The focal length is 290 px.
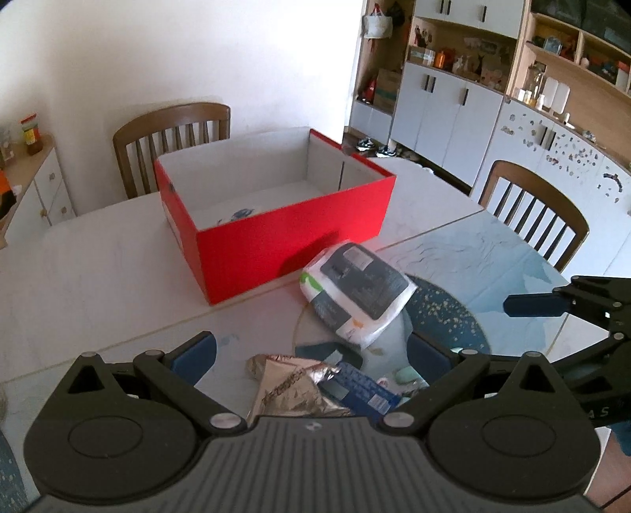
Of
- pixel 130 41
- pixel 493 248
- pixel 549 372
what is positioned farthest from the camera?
pixel 130 41

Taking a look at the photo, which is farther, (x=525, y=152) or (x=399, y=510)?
(x=525, y=152)

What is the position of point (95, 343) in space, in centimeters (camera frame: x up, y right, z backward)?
(-9.3, -25.0, -26.5)

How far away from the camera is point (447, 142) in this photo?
210.9 cm

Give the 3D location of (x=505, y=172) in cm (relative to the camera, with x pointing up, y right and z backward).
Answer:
(33.4, 71.8, -88.6)

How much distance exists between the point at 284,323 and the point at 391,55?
10.276ft

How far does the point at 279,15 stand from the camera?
2.775 ft

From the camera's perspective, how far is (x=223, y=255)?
0.290 meters

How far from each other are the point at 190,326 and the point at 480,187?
232.3 centimetres

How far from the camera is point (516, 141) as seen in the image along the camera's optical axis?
61.79 inches

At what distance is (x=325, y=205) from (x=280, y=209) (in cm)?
6.2

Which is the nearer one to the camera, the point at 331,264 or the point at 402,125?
the point at 331,264

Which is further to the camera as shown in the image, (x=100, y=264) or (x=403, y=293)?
(x=100, y=264)

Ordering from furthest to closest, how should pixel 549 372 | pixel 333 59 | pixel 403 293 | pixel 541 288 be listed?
pixel 333 59 > pixel 541 288 > pixel 403 293 > pixel 549 372

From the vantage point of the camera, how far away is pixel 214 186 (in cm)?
45.8

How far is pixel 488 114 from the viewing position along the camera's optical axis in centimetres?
168.3

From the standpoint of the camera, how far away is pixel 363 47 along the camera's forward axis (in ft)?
8.006

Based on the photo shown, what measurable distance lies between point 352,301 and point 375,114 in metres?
2.878

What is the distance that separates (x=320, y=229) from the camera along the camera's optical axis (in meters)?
0.357

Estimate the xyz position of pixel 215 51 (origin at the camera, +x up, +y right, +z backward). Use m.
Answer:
(0.776, -0.355, -0.842)

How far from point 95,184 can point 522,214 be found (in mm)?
2271

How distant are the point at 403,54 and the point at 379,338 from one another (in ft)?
9.115

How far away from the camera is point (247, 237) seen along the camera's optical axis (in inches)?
11.57
